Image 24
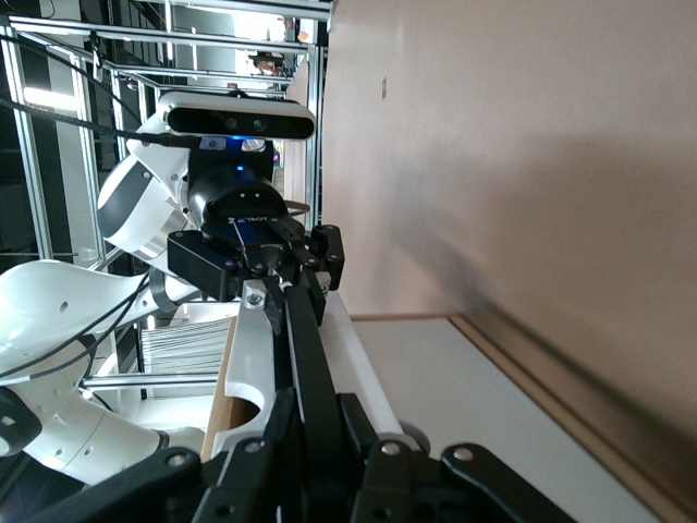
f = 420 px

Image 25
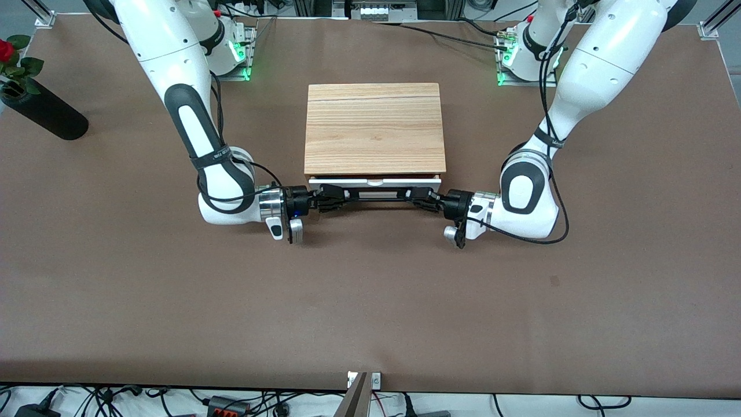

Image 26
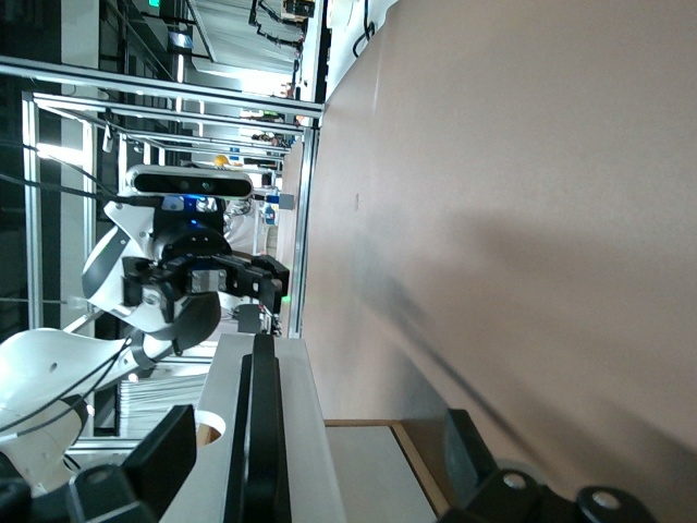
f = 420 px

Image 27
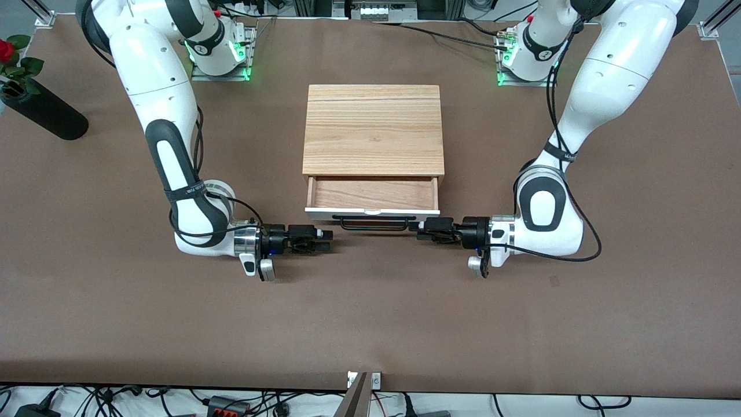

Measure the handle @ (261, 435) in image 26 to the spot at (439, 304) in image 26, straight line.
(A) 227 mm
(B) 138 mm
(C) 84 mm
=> A
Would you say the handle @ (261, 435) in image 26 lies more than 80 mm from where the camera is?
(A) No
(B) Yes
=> B
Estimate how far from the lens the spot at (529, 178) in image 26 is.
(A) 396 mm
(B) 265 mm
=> B
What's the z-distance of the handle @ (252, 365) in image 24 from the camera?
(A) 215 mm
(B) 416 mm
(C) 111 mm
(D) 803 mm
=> A
